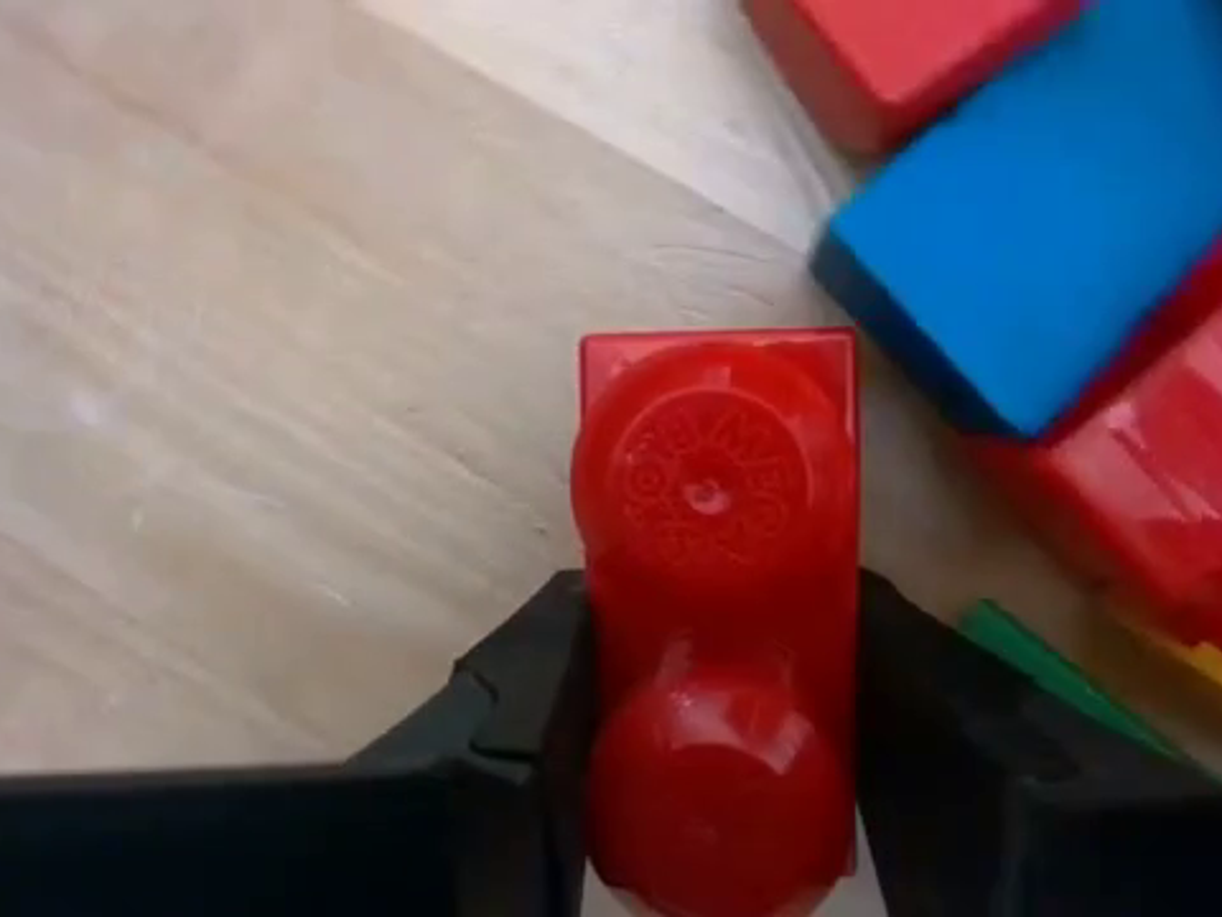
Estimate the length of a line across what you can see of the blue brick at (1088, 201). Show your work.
Physical size ≈ 2.6 cm
Edges: (971, 96), (1177, 281)
Size in pixels = √((1177 - 971)² + (281 - 96)²) = 277 px
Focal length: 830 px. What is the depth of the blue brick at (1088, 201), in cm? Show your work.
Depth = focal length × physical size / size in pixels = 830 × 2.6 / 277 = 7.8 cm
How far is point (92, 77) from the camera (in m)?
0.102
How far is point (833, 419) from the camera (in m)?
0.073
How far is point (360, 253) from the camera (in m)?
0.101
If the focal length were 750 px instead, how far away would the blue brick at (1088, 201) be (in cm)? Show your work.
Depth = focal length × physical size / size in pixels = 750 × 2.6 / 277 = 7.0 cm
